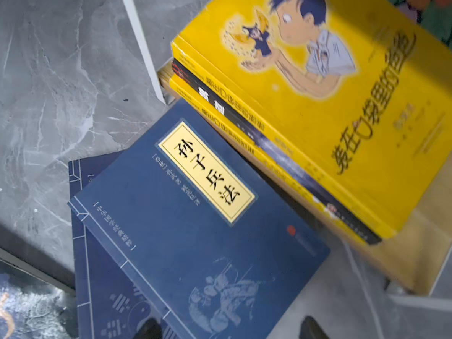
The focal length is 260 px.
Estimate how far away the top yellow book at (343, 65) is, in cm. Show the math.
Physical span ≈ 15.6 cm
Edge pixels: (270, 155), (393, 6)
Span in pixels = √((393 − 270)² + (155 − 6)²) = 193 px
Distance = focal length × physical span / span in pixels = 260 × 15.6 / 193 = 21.0 cm
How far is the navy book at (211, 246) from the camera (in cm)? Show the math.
Physical span ≈ 18.2 cm
Edge pixels: (125, 151), (278, 320)
Span in pixels = √((278 − 125)² + (320 − 151)²) = 228 px
Distance = focal length × physical span / span in pixels = 260 × 18.2 / 228 = 20.8 cm
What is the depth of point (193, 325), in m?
0.20
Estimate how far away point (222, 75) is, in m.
0.20
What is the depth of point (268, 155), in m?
0.21
